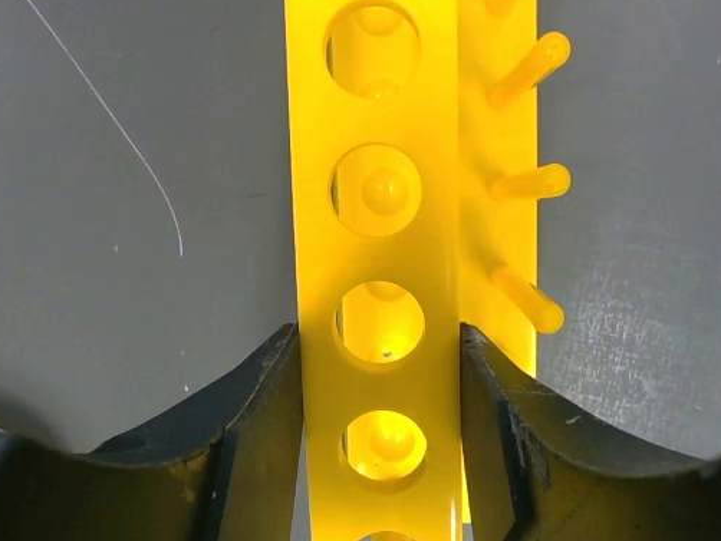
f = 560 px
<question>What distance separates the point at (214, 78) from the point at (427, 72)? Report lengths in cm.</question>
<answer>approximately 11.7 centimeters</answer>
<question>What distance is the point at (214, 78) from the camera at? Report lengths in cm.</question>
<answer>approximately 21.7 centimeters</answer>
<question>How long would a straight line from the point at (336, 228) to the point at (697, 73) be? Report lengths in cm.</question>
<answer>approximately 16.2 centimeters</answer>
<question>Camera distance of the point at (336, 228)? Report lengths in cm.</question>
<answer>approximately 13.1 centimeters</answer>
